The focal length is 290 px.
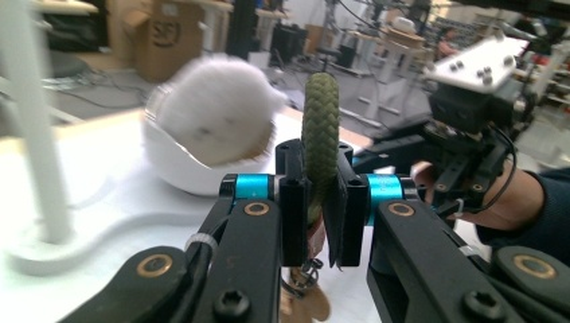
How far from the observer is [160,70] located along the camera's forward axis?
7.613 feet

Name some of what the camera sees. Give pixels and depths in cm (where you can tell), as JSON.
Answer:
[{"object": "green braided cord", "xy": [320, 128]}, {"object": "white bowl", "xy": [182, 167], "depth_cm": 26.3}]

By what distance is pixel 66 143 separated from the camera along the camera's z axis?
367 mm

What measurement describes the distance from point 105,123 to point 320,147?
1.481ft

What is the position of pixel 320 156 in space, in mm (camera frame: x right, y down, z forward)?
(11, -1, 90)

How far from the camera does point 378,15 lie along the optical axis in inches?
135.45

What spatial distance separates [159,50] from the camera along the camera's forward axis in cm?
222.5

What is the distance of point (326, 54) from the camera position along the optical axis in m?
3.925

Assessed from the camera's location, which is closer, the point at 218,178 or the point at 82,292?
the point at 82,292

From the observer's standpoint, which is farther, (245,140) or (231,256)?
(245,140)

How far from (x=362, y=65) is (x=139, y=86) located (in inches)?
118.28

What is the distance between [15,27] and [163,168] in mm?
145

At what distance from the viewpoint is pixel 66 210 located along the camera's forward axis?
8.70 inches

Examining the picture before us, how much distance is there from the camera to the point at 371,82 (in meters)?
4.203

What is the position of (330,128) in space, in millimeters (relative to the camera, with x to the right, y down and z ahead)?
(14, -10, 89)

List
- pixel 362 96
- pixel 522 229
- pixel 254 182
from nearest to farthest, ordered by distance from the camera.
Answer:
pixel 254 182 → pixel 522 229 → pixel 362 96

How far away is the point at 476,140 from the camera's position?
224 millimetres

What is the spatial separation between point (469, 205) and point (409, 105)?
3534 mm
